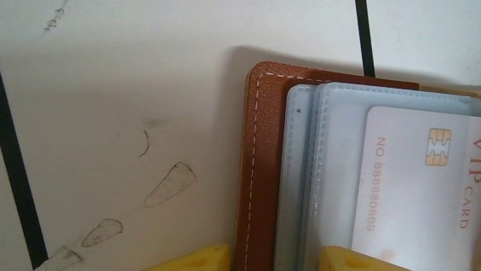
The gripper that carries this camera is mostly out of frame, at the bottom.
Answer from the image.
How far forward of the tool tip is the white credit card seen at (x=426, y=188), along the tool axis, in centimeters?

1.5 centimeters ahead.

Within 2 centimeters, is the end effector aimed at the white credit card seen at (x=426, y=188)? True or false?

false

